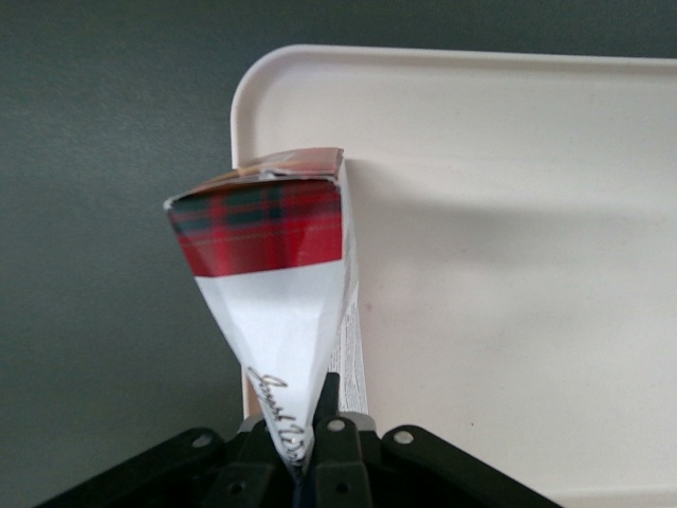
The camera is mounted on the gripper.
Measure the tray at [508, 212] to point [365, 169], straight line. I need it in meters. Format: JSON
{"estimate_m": 0.082}
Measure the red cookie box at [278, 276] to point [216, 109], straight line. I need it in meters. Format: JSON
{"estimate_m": 0.141}
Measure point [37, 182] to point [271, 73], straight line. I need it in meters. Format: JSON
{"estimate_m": 0.127}
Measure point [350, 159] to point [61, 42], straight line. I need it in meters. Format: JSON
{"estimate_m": 0.145}
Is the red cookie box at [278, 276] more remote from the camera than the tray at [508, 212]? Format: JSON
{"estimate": false}
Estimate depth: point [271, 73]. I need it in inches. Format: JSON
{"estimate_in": 7.8}
